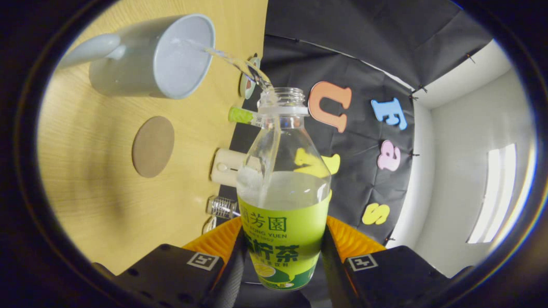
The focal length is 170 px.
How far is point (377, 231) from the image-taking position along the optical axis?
3.105 feet

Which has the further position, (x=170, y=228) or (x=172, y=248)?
(x=170, y=228)

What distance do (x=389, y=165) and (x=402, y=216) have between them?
2.075ft

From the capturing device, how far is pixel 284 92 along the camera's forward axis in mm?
98

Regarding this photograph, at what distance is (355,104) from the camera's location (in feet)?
3.08

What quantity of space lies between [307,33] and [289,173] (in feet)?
3.76

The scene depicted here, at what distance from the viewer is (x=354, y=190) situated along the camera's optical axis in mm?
923

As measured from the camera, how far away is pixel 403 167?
1.00 meters

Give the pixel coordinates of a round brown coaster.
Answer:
(153,146)

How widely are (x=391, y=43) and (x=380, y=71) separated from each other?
339mm

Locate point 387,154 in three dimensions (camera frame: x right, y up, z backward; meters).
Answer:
(0.788, -0.009, -0.975)

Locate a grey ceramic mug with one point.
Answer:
(157, 57)

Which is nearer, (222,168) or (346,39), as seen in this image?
(222,168)

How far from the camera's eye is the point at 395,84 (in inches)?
39.77

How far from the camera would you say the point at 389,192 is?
96.9 centimetres

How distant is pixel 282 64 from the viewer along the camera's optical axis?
33.53 inches

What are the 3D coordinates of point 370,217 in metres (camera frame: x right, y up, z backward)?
(0.652, -0.511, -0.936)

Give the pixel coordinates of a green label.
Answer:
(286, 235)

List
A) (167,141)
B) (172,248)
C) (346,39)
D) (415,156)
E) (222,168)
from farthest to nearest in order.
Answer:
1. (415,156)
2. (346,39)
3. (222,168)
4. (167,141)
5. (172,248)
